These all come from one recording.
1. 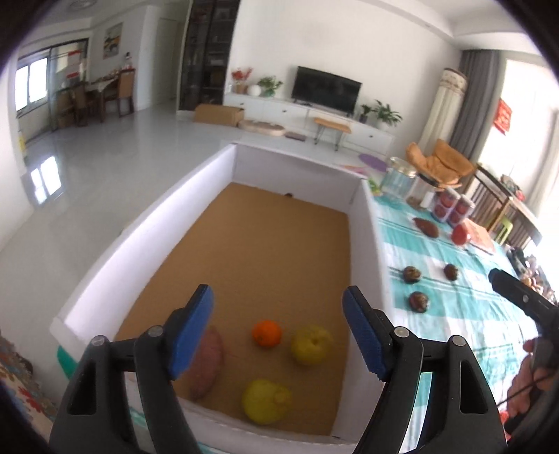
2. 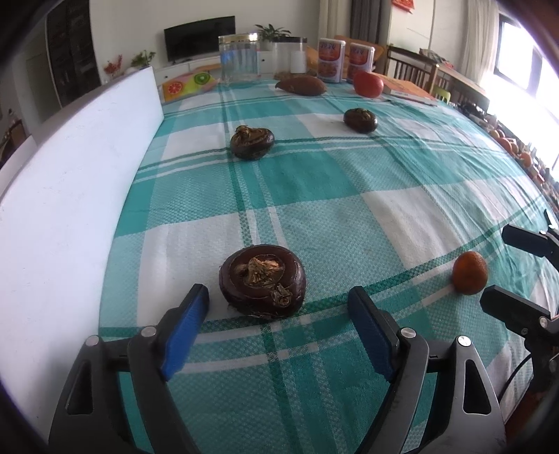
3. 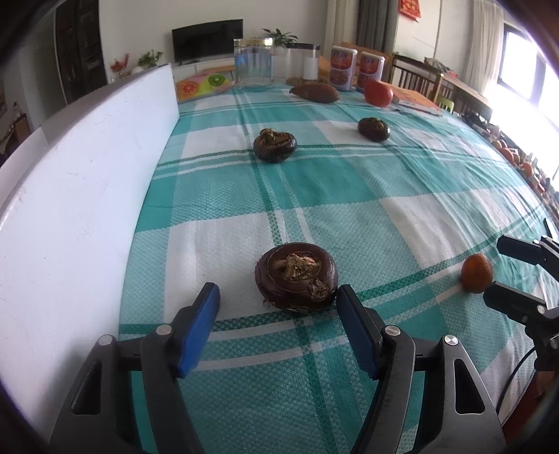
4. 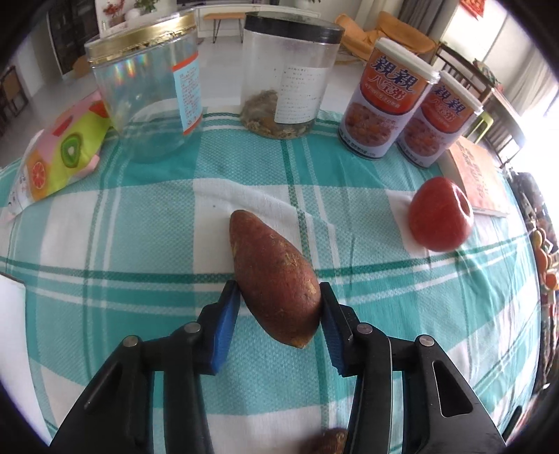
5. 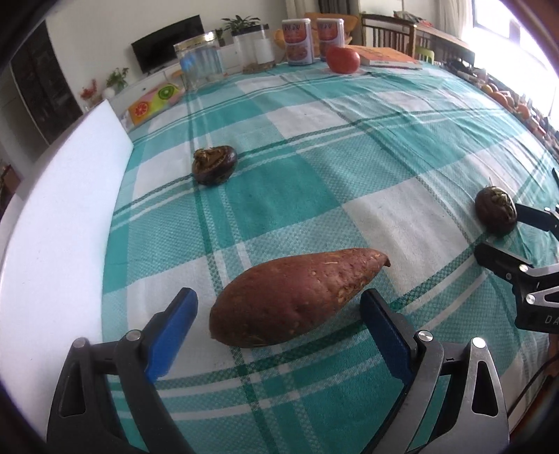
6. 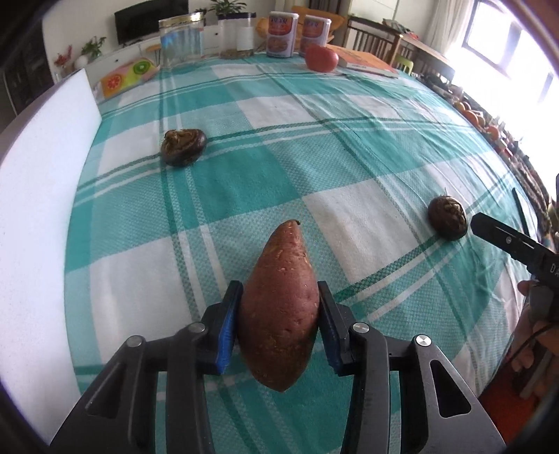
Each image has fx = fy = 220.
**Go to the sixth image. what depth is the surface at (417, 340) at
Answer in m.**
0.06

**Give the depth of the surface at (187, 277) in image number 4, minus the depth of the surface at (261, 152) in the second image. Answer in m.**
-0.06

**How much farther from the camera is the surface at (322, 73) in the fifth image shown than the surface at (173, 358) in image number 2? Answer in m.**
0.26

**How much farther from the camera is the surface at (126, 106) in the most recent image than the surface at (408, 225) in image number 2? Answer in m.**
0.08

